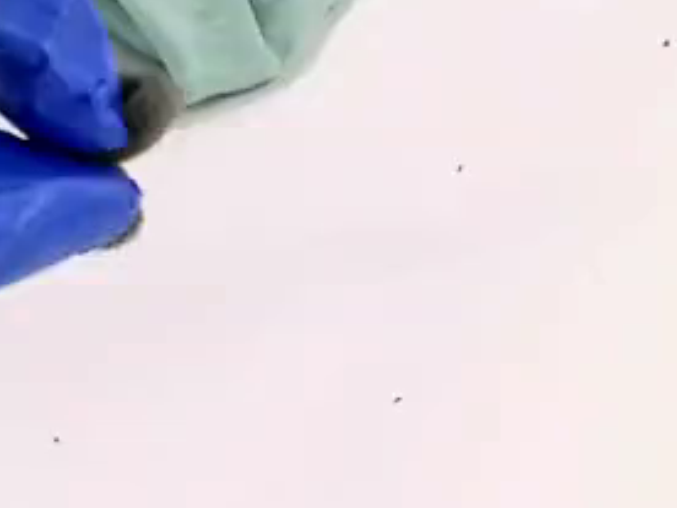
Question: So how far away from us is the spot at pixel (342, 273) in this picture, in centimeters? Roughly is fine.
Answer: 18 centimeters

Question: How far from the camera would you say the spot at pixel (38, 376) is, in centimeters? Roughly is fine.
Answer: 16 centimeters

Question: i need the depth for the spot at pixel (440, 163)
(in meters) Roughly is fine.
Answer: 0.20 meters

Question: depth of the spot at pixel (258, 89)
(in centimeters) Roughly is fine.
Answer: 22 centimeters

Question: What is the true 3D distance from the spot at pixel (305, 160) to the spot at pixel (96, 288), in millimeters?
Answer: 53 millimeters

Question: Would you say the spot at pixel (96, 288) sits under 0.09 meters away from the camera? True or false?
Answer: false

